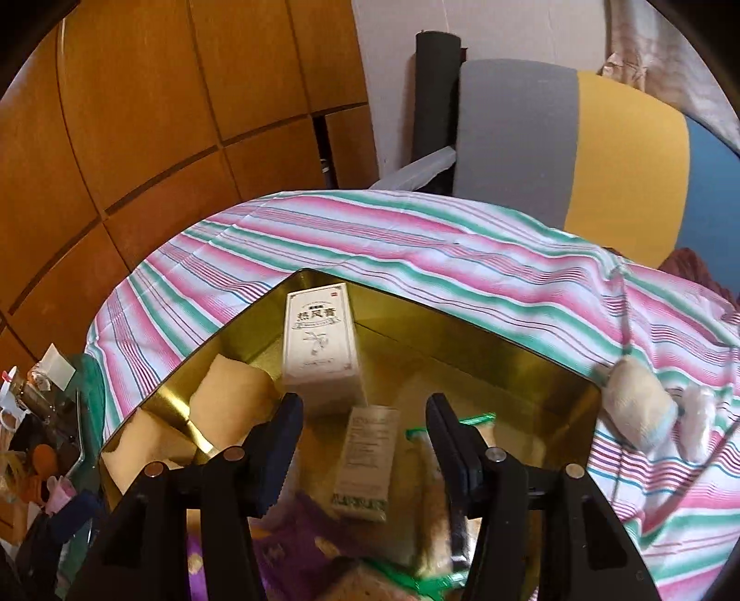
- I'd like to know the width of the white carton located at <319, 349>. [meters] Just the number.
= 0.051
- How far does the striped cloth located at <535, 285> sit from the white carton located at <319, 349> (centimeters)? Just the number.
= 23.3
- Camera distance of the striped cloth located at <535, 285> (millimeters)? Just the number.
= 261
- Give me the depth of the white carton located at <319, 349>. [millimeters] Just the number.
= 190
